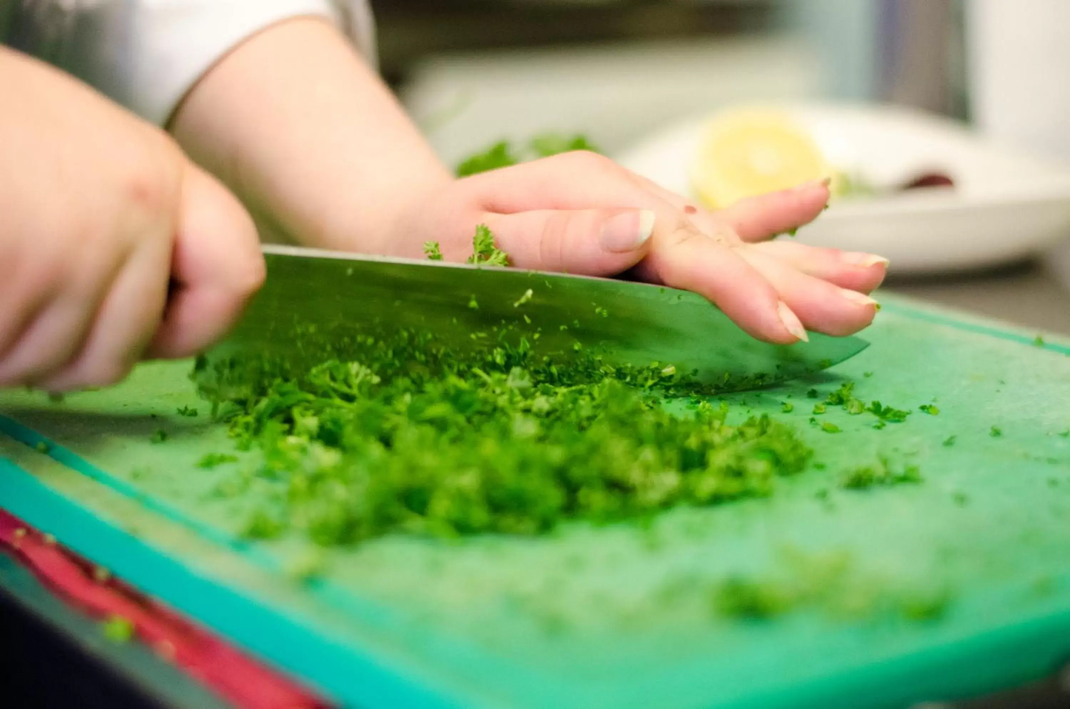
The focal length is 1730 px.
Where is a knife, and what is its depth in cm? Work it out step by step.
Pixel: (520, 304)
Endpoints: (258, 293), (862, 347)
Apparent size = sqrt((862 - 258)^2 + (347 - 293)^2) = 606 px
Actual size ≈ 18.5 cm
Depth = focal length * actual size / apparent size = 1730 * 18.5 / 606 = 52.8 cm
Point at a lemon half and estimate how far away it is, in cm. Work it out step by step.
Pixel: (754, 156)
Endpoints: (692, 167), (819, 147)
Apparent size = sqrt((819 - 692)^2 + (167 - 147)^2) = 129 px
Actual size ≈ 6.0 cm
Depth = focal length * actual size / apparent size = 1730 * 6.0 / 129 = 80.5 cm
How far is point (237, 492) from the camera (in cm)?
45.2
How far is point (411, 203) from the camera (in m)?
0.603
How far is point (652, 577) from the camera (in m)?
0.404
